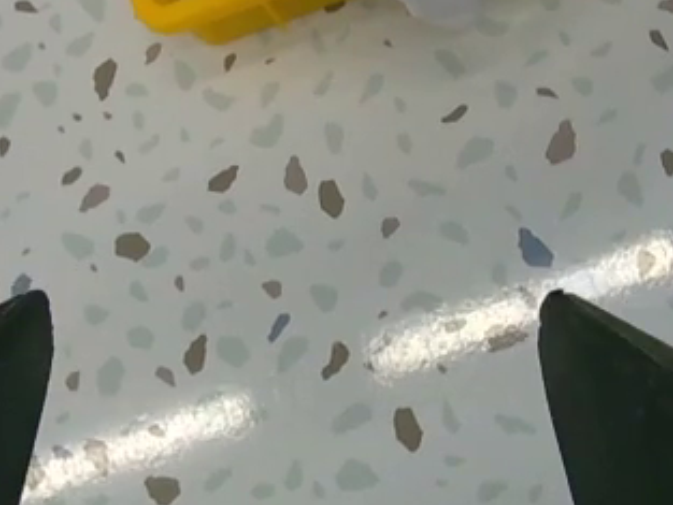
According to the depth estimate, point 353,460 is 40.5 centimetres from the camera.
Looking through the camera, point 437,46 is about 43.2 centimetres away.
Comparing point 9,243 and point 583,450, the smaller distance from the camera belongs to point 583,450.
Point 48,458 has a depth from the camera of 44.4 centimetres.
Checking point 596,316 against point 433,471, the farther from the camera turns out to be point 433,471.
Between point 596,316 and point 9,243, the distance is 41.2 centimetres.
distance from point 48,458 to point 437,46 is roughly 29.6 centimetres
